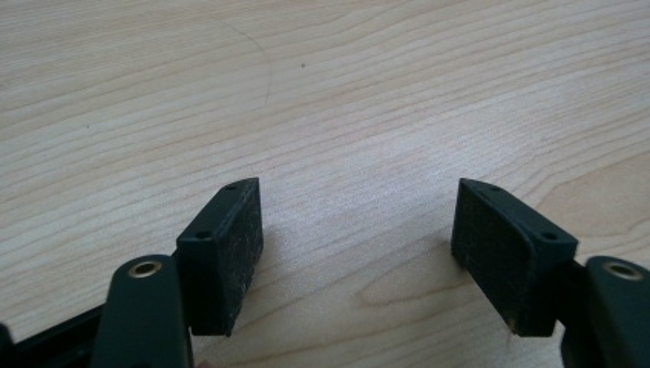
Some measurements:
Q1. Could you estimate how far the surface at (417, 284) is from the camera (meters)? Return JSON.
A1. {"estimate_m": 0.132}

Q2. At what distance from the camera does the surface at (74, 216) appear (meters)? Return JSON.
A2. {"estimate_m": 0.132}

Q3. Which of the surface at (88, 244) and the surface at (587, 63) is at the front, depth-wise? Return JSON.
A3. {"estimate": "surface at (88, 244)"}

